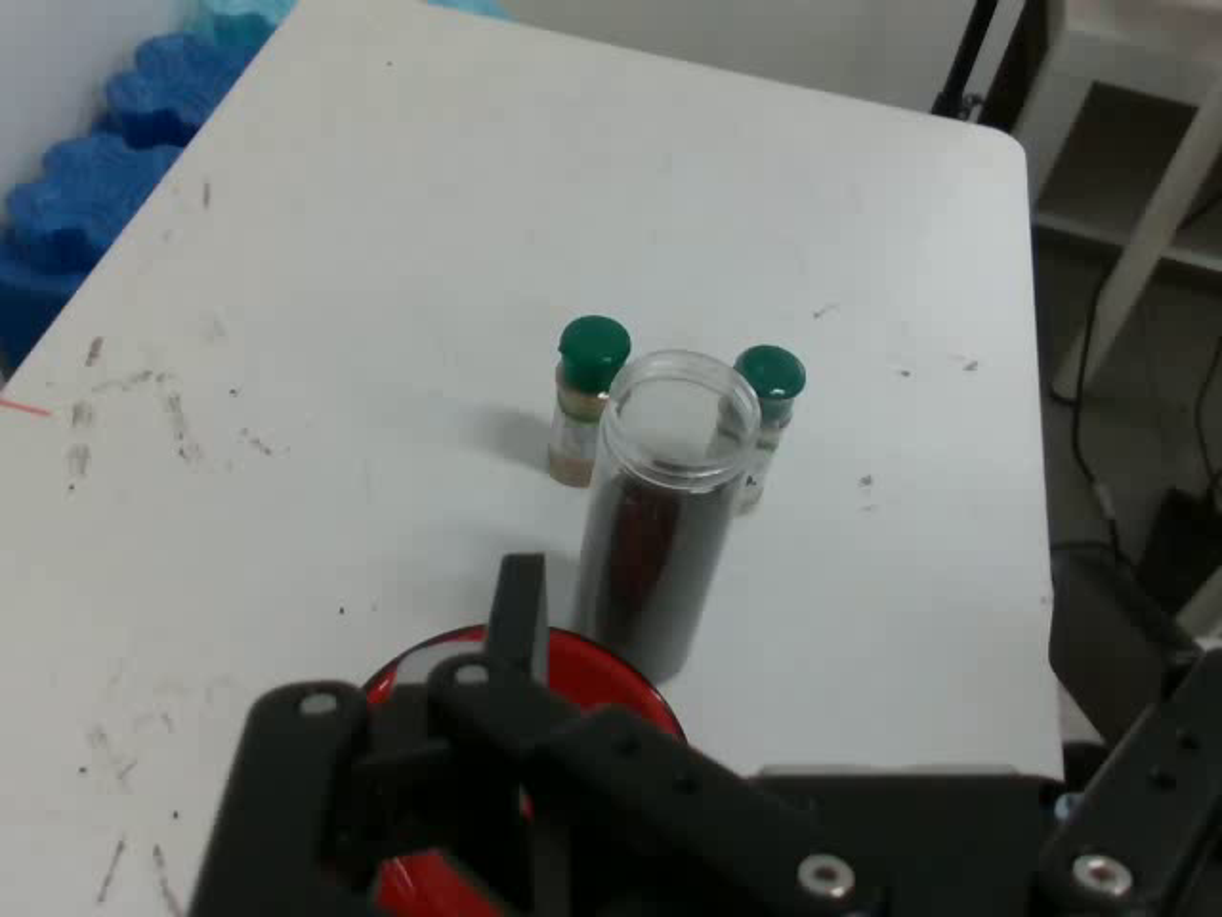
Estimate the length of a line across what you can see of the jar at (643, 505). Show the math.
Actual span ≈ 5.9 cm
Edges: (593, 490), (726, 532)
Span in the image = √((726 − 593)² + (532 − 490)²) = 139 px
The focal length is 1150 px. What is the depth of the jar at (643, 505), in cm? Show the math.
Distance = focal length × actual span / span in the image = 1150 × 5.9 / 139 = 48.8 cm
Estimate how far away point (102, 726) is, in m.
0.53
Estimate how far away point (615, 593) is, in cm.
51.4
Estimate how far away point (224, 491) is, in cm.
61.8
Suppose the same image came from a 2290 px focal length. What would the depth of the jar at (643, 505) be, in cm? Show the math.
Distance = focal length × actual span / span in the image = 2290 × 5.9 / 139 = 97.2 cm
